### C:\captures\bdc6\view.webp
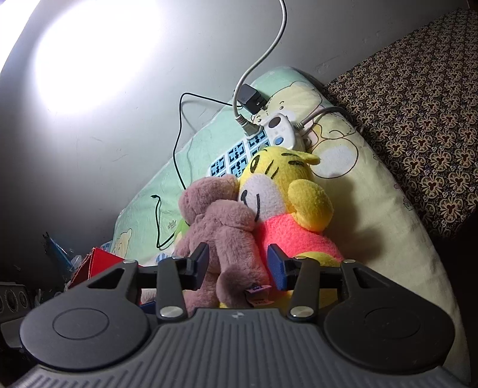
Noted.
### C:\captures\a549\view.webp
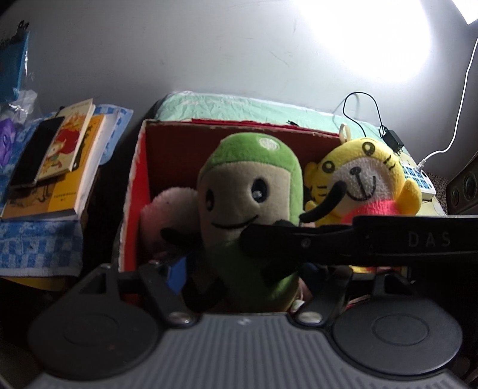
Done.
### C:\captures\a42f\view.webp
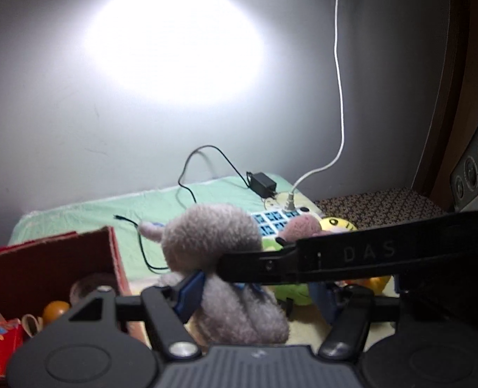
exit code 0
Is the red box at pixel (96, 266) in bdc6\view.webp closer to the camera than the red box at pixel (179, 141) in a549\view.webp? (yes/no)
No
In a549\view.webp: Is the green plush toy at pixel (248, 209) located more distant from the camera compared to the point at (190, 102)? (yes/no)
No
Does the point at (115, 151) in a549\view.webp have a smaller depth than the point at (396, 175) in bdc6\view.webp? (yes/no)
No
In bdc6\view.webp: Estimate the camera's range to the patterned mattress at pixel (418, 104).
30.7 centimetres
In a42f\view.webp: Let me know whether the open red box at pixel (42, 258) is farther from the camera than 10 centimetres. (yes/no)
Yes
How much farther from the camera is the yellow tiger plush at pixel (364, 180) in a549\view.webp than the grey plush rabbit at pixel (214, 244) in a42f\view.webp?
5.4 centimetres
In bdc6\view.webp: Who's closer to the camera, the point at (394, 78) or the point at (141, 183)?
The point at (394, 78)
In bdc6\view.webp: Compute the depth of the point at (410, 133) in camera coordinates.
30.5 centimetres
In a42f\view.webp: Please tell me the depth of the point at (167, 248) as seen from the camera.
16.0 centimetres
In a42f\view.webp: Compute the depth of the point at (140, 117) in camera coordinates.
57.3 centimetres
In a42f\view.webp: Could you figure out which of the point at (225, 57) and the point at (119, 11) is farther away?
The point at (225, 57)
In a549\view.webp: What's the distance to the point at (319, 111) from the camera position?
59.4 centimetres
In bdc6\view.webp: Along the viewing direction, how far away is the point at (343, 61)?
47.3 centimetres
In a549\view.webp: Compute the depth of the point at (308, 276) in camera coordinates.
11.3 centimetres
